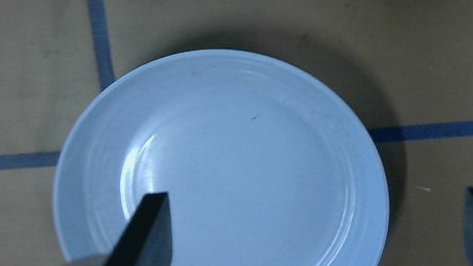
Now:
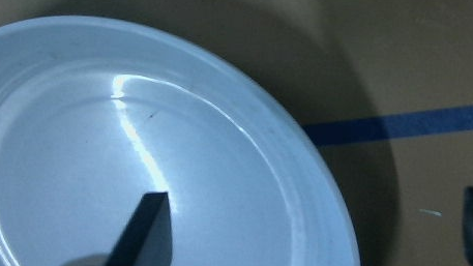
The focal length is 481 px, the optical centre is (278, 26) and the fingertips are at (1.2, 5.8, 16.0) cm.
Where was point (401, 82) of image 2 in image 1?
[415, 106]
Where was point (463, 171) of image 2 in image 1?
[446, 162]
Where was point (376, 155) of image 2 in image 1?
[395, 151]
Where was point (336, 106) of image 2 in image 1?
[376, 118]
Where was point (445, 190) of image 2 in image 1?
[434, 174]
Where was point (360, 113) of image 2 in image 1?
[389, 123]
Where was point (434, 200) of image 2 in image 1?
[426, 180]
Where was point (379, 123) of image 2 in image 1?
[400, 130]
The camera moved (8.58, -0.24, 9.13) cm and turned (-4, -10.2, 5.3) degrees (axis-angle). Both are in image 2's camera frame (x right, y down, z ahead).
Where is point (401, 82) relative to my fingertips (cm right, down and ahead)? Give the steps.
Same point in image 1: (415, 106)
Lens distortion: small
With the camera's turn undone = (415, 106) rotated by (4, 10.2, -5.3) degrees = (518, 58)
Parallax in x = 518 - 401 = 117 px
Pixels from centre = 518 - 278 = 240 px
Depth = (focal length * move right - pixels from centre * move ahead) / parallax = (481 * 8.58 - 240 * 9.13) / 117 = (4126.98 - 2191.2) / 117 = 1935.78 / 117 = 16.5 cm
Right of the camera = (x - centre x) * depth / focal length = (401 - 278) * 16.5 / 481 = 4.2 cm
Down from the camera = (y - centre y) * depth / focal length = (82 - 26) * 16.5 / 481 = 1.9 cm
From the fingertips = (right, down, depth) - fingertips = (4.2, 1.9, 16.5) - (1.2, 5.8, 16.0) = (3.0, -3.9, 0.5) cm
Is that point where the fingertips would close? no
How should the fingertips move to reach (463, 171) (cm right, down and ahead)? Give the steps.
Same point in image 1: (446, 162)
Lens distortion: small
With the camera's turn undone = (446, 162) rotated by (4, 10.2, -5.3) degrees = (557, 115)
Parallax in x = 557 - 463 = 94 px
Pixels from centre = 557 - 278 = 279 px
Depth = (focal length * move right - pixels from centre * move ahead) / parallax = (481 * 8.58 - 279 * 9.13) / 94 = (4126.98 - 2547.27) / 94 = 1579.71 / 94 = 16.8 cm
Right of the camera = (x - centre x) * depth / focal length = (463 - 278) * 16.8 / 481 = 6.5 cm
Down from the camera = (y - centre y) * depth / focal length = (171 - 26) * 16.8 / 481 = 5.1 cm
From the fingertips = (right, down, depth) - fingertips = (6.5, 5.1, 16.8) - (1.2, 5.8, 16.0) = (5.3, -0.7, 0.8) cm
Is that point where the fingertips would close? no
